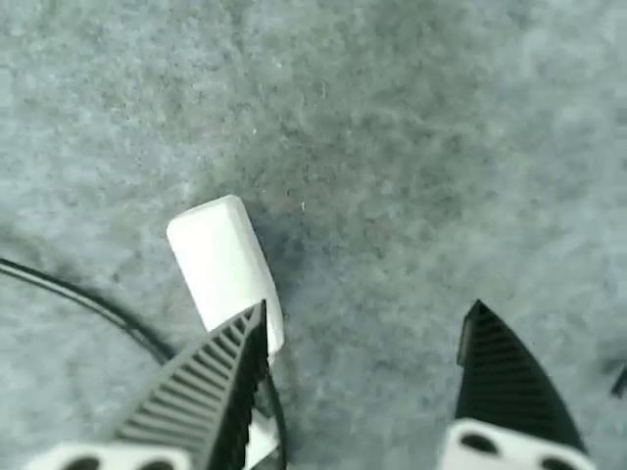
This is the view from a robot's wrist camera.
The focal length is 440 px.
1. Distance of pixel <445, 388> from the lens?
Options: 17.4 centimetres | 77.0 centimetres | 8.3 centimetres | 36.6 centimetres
17.4 centimetres
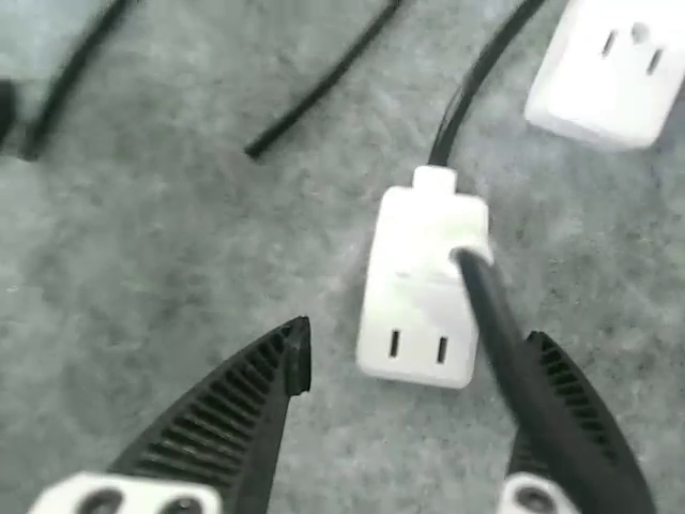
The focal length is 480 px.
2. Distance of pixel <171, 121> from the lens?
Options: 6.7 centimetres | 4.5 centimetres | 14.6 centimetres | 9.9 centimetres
14.6 centimetres
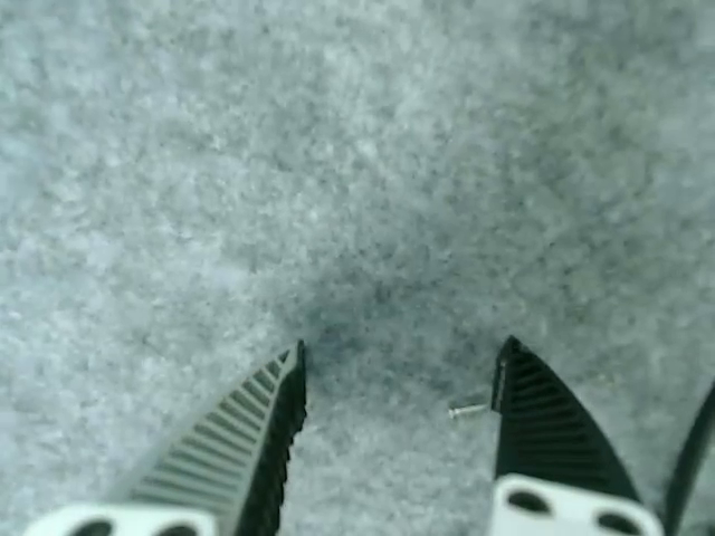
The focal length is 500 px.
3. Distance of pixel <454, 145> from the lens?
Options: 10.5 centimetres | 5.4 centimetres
10.5 centimetres
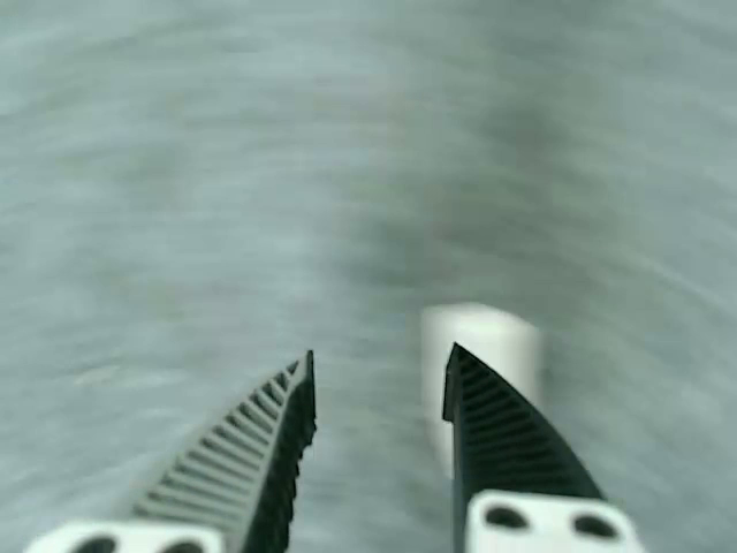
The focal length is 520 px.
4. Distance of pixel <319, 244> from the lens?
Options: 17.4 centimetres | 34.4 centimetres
17.4 centimetres
